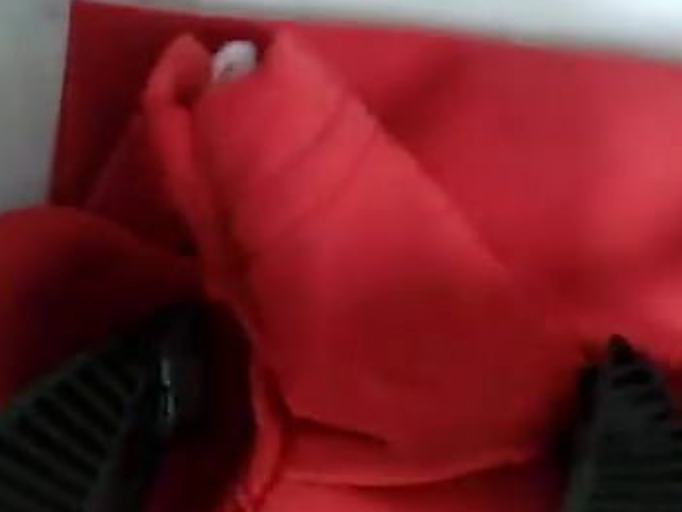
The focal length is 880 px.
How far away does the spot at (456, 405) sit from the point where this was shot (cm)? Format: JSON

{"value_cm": 12.0}

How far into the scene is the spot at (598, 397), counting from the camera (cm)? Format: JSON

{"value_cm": 11.7}

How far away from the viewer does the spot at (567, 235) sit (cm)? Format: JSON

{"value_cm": 13.2}

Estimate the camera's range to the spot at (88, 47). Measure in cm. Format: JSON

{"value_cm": 12.1}

